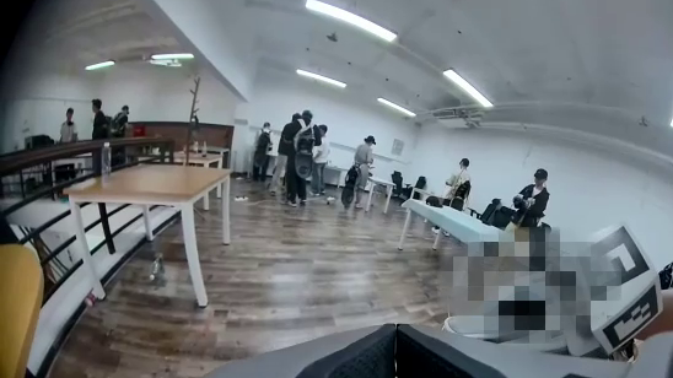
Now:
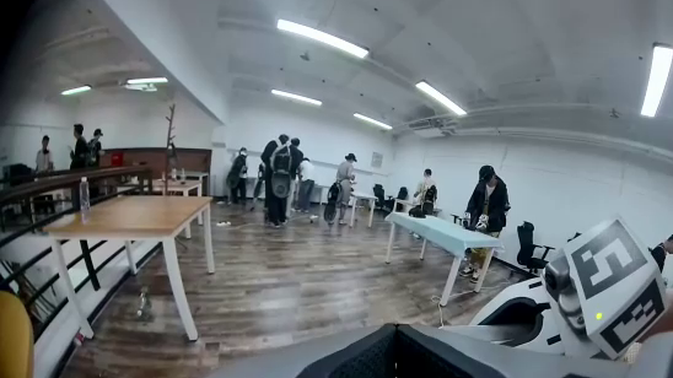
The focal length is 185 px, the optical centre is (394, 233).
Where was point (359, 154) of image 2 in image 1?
[379, 138]
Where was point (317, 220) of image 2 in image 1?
[334, 202]
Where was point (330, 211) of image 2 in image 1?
[348, 194]
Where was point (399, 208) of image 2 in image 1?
[416, 196]
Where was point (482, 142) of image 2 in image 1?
[506, 138]
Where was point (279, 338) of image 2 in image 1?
[287, 310]
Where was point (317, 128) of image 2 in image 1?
[340, 111]
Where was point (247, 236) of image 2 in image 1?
[264, 211]
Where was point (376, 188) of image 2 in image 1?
[394, 175]
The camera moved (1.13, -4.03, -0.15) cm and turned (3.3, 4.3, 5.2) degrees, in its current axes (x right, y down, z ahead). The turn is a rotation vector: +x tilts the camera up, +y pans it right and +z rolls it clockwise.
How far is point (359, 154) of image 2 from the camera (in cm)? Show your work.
Match in image 1: (379, 138)
Lens distortion: small
Corrected for the turn = (379, 138) rotated by (-3.3, -4.3, -5.2) degrees = (358, 152)
Disparity in y = 152 - 154 = -2 px, too small to triangulate
Depth ≈ 580.9 cm
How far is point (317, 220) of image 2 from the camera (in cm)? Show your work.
Match in image 1: (334, 202)
Lens distortion: small
Corrected for the turn = (334, 202) rotated by (-3.3, -4.3, -5.2) degrees = (317, 218)
Disparity in y = 218 - 220 = -2 px, too small to triangulate
Depth ≈ 407.4 cm
